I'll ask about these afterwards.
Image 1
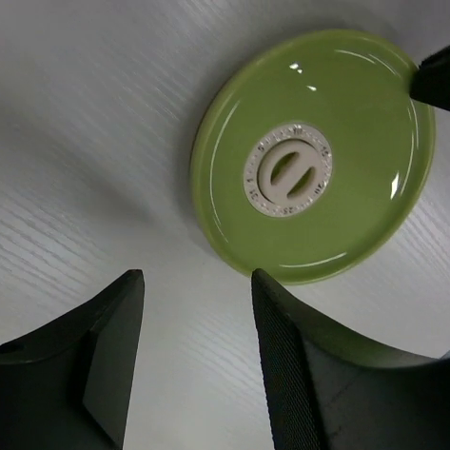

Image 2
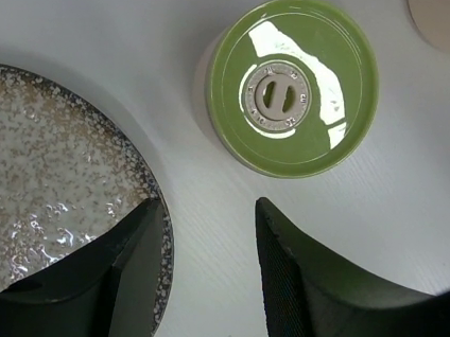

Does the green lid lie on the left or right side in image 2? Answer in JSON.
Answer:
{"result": "right"}
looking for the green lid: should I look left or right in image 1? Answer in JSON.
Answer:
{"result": "right"}
